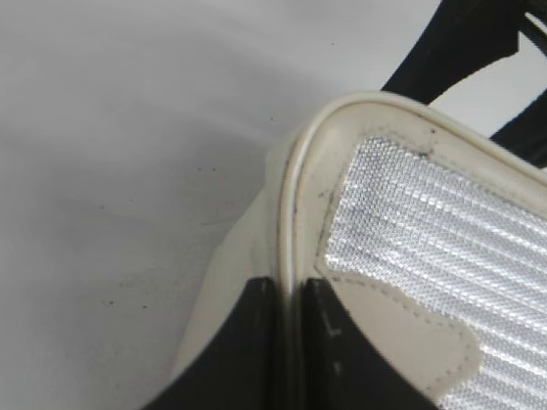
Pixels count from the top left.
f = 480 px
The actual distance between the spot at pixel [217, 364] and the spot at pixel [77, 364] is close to 164 mm.
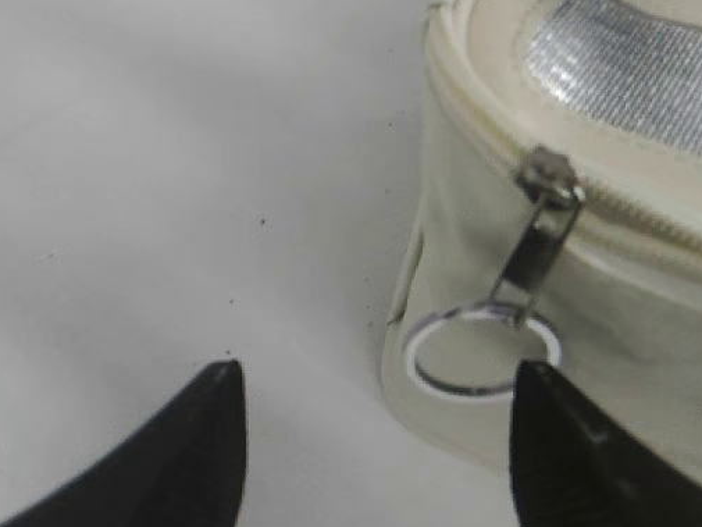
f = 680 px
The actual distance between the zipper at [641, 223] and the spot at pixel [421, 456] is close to 138 mm.
